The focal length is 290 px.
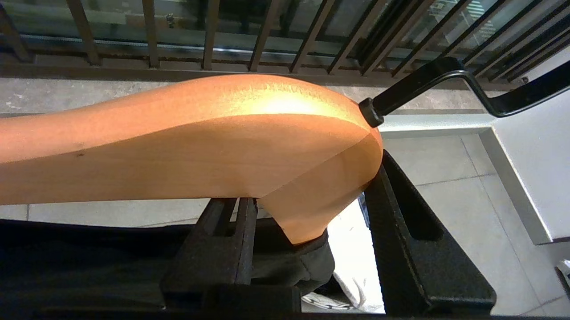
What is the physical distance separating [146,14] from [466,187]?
1485 mm

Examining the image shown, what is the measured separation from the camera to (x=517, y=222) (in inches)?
55.57

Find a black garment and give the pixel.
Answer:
(89, 254)

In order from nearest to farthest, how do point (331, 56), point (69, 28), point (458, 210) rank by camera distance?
1. point (69, 28)
2. point (331, 56)
3. point (458, 210)

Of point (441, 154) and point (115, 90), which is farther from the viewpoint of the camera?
point (441, 154)

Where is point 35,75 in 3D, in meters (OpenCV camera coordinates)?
(-0.563, -0.192, 0.650)

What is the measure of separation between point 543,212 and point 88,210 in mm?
1820

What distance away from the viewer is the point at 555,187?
4.166ft

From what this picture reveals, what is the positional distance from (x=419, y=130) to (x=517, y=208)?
2.109 feet

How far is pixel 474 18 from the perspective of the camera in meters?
0.851

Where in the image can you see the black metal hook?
[435,74]

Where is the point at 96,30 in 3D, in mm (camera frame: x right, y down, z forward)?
(-405, -280, 620)

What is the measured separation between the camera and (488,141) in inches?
59.48

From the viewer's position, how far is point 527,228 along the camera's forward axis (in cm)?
138.2

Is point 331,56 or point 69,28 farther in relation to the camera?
point 331,56

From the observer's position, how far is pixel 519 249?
52.79 inches

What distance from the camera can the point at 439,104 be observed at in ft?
3.769

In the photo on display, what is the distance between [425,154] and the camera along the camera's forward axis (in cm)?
139.4

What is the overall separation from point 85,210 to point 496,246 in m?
1.628

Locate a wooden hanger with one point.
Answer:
(200, 142)
